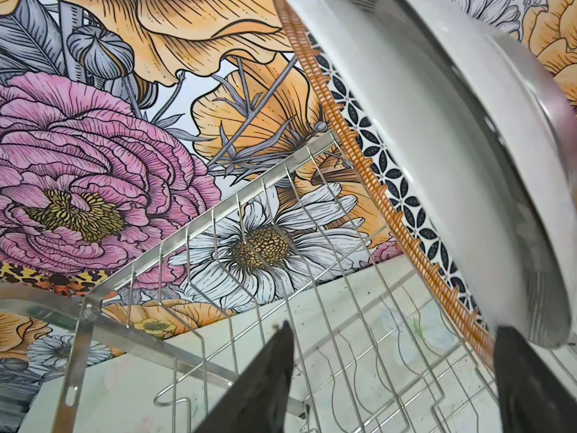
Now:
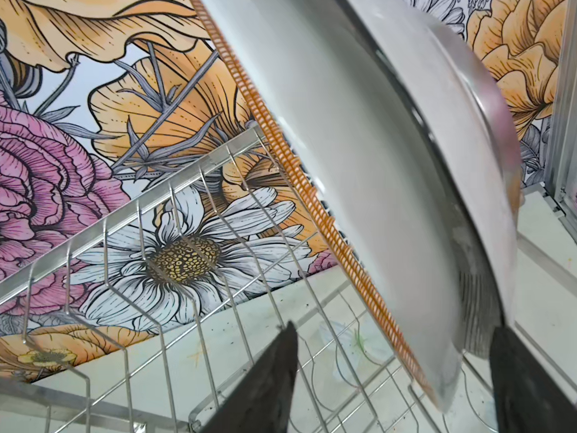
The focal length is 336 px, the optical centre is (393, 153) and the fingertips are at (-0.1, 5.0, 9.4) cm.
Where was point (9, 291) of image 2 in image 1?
[144, 264]
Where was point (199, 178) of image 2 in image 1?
[285, 175]
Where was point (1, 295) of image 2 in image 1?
[139, 266]
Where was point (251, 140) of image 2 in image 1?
[327, 142]
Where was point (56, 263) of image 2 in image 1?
[174, 245]
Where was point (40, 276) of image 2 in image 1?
[165, 255]
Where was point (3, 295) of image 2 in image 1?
[141, 267]
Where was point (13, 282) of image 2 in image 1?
[147, 258]
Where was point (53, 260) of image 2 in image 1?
[173, 243]
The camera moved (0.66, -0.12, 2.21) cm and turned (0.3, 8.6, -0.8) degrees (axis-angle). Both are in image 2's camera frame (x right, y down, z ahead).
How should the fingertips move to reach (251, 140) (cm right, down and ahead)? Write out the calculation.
Same point in image 1: (327, 142)
Lens distortion: small, but non-square pixels can throw off triangulation
Depth ~ 26.9 cm
Right of the camera = (x - centre x) * depth / focal length = (251 - 393) * 26.9 / 336 = -11.4 cm
Down from the camera = (y - centre y) * depth / focal length = (140 - 153) * 26.9 / 336 = -1.0 cm
Offset = (right, down, depth) - fingertips = (-11.4, -1.0, 26.9) - (-0.1, 5.0, 9.4) = (-11.3, -6.0, 17.5) cm
Would closing now pinch that exact spot? no
